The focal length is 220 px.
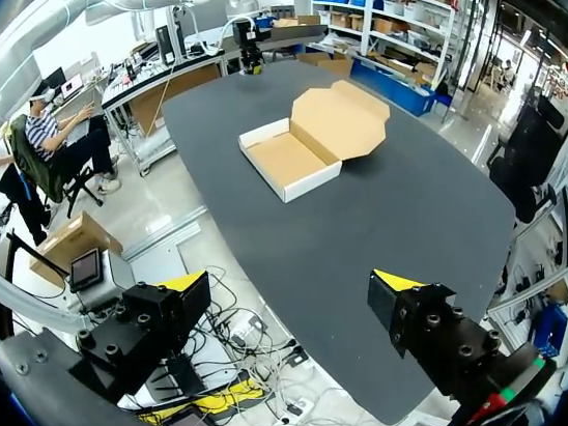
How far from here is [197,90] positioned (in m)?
0.750

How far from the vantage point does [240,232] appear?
0.390 m

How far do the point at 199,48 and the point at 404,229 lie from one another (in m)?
1.680

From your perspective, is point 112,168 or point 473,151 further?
point 473,151

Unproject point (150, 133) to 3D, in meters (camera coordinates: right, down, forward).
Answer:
(-1.105, -0.635, 1.470)

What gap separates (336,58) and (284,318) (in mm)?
2710

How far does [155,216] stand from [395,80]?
267.6cm

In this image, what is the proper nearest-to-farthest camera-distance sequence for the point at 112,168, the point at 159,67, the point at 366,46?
1. the point at 159,67
2. the point at 112,168
3. the point at 366,46

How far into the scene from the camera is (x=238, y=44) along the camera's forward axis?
0.524 meters

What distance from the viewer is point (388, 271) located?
1.104 feet

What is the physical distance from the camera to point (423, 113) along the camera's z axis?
6.423 feet

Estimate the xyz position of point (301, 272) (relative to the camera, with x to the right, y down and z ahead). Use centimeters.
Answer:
(2.7, 9.6, 34.6)

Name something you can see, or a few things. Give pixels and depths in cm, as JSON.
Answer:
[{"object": "box", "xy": [311, 142], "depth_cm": 49.2}]

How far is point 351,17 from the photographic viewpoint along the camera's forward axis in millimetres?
2020

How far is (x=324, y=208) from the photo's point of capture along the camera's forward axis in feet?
1.350

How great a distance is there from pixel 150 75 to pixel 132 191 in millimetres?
901

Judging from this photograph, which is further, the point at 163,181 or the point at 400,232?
the point at 163,181

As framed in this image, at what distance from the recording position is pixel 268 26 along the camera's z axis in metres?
1.763
